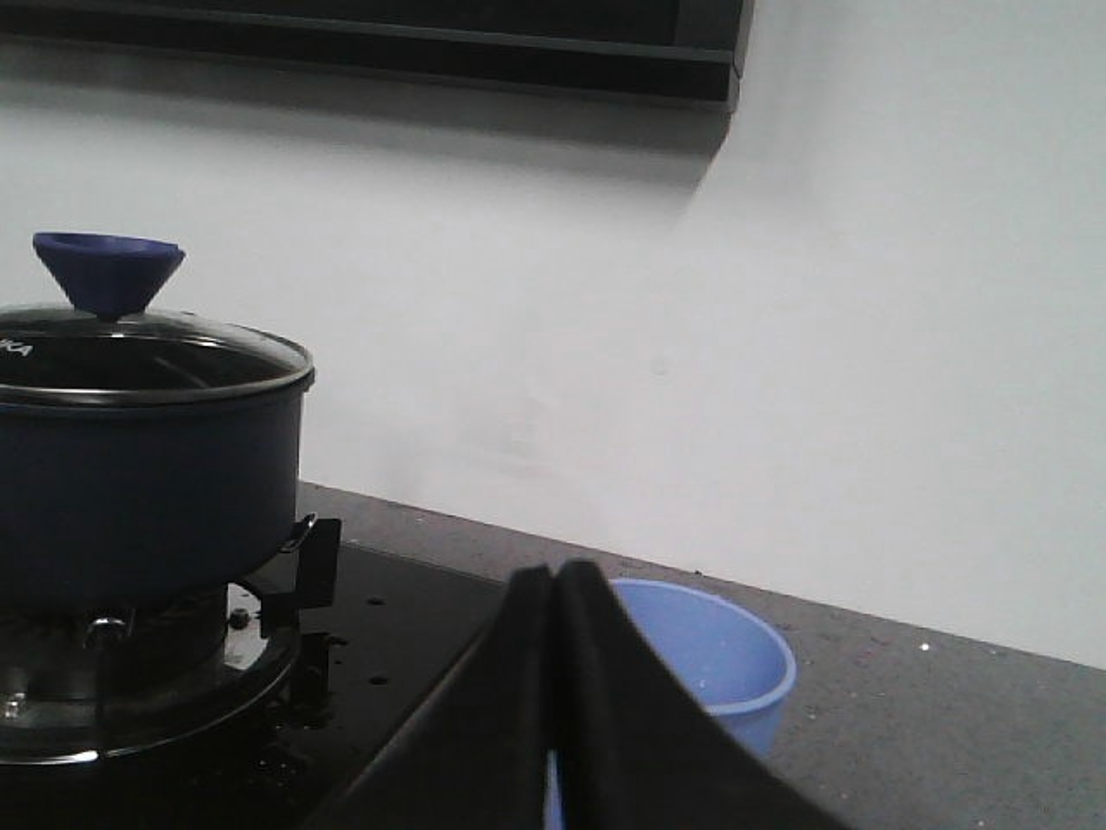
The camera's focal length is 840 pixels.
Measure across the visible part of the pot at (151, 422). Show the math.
Actual size ≈ 15.4 cm
Opposite edges: (157, 242), (157, 602)
Apparent size = 602 - 242 = 360 px
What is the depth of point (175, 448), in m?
0.319
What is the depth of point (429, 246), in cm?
61.4
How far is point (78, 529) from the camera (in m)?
0.310
